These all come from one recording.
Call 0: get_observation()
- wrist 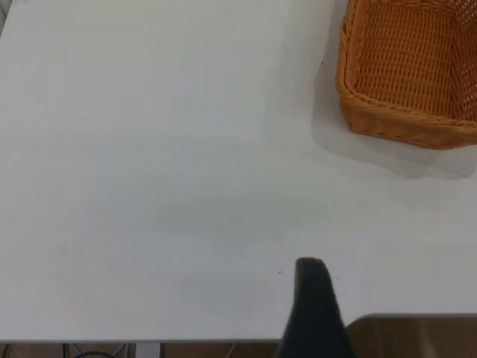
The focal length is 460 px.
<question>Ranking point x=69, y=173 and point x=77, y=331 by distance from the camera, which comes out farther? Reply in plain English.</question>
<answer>Point x=69, y=173.</answer>
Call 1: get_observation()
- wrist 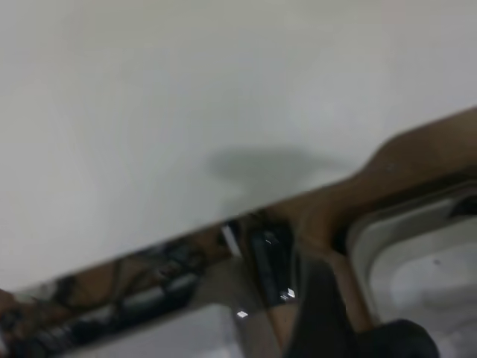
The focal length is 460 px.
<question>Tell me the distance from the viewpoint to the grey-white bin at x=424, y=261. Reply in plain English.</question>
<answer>It's 103.6 centimeters away.</answer>
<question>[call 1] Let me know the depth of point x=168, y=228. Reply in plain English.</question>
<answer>48.5 centimeters, roughly.</answer>
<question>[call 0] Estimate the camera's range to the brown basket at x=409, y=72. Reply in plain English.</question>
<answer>57.8 centimeters.</answer>
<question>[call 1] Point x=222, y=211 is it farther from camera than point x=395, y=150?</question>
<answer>no</answer>
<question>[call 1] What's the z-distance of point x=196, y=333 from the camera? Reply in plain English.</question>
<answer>Around 87.2 centimeters.</answer>
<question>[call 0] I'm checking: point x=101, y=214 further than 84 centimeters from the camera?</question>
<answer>no</answer>
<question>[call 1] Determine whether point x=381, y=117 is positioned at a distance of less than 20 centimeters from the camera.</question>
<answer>no</answer>
